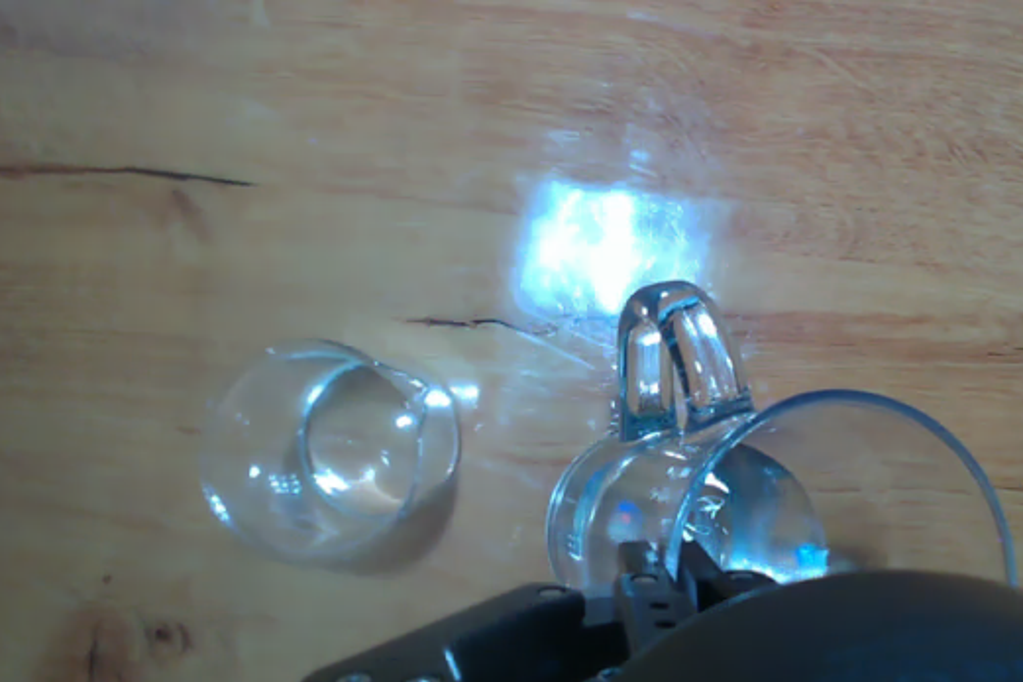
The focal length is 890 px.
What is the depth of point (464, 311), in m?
0.45
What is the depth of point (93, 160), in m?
0.47
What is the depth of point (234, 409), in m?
0.46
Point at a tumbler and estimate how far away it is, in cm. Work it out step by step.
Location: (328, 456)
Endpoints: (204, 430), (455, 480)
Size in the image = √((455 − 204)² + (480 − 430)²) = 256 px
Physical size ≈ 13.4 cm
Distance = focal length × physical size ÷ size in the image = 890 × 13.4 ÷ 256 = 46.6 cm
